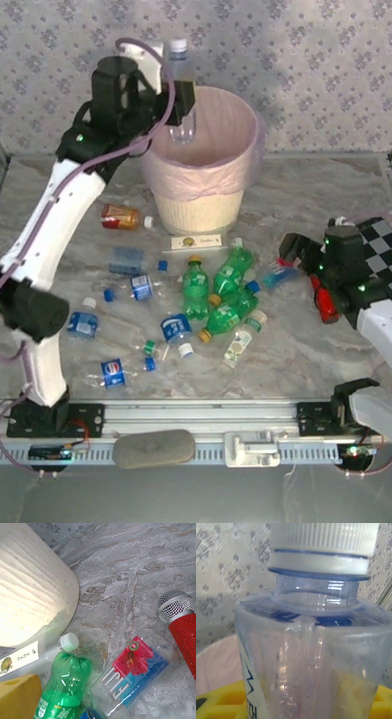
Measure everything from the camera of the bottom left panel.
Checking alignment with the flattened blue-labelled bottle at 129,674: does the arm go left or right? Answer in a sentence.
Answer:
The flattened blue-labelled bottle at 129,674 is positioned to the gripper's right.
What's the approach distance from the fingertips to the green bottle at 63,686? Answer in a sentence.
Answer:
The fingertips would come level with the green bottle at 63,686 after a forward move of 96 mm.
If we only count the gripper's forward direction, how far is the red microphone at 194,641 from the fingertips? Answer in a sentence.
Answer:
The red microphone at 194,641 lies ahead of the gripper tips, along the gripper axis, by 86 mm.
